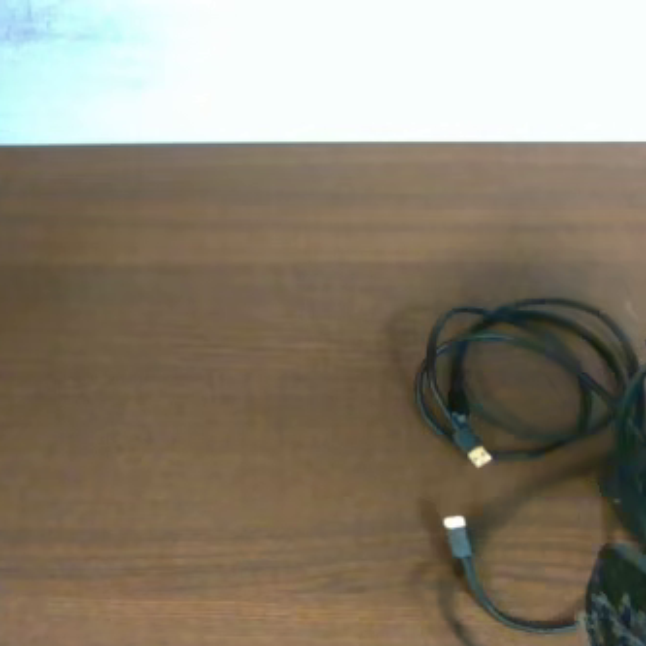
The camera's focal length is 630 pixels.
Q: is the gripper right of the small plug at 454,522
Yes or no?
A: No.
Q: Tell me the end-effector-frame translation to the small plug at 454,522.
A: Right 10.8cm, down 22.5cm, forward 26.6cm.
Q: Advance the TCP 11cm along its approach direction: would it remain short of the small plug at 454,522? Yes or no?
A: Yes.
